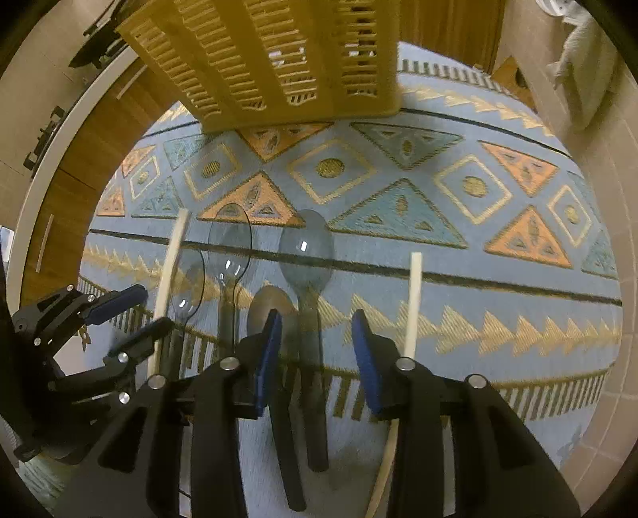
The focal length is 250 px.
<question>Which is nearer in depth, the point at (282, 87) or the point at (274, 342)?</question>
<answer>Closer: the point at (274, 342)</answer>
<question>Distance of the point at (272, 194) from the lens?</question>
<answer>It's roughly 16.6 centimeters from the lens.</answer>
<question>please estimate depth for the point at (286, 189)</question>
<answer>The depth is 16.5 centimeters.</answer>
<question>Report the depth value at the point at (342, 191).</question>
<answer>I'd say 15.6 centimeters.</answer>
